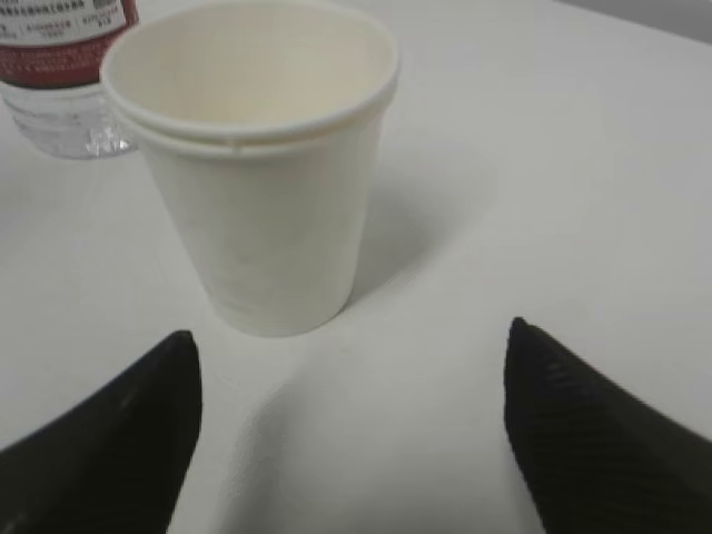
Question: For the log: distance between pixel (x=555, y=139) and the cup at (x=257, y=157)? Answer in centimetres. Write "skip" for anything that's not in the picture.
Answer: I'd say 20.1 centimetres.

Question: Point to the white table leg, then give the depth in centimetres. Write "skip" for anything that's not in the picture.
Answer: skip

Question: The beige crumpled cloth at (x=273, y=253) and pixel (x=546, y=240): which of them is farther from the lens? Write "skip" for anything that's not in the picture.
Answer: skip

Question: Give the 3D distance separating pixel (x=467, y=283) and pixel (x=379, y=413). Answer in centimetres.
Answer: roughly 6.4 centimetres

